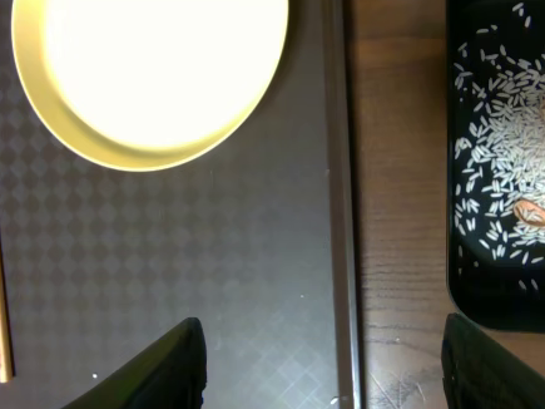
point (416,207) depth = 9.1 inches
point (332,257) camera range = 9.6 inches
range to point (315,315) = 9.8 inches
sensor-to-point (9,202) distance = 12.3 inches
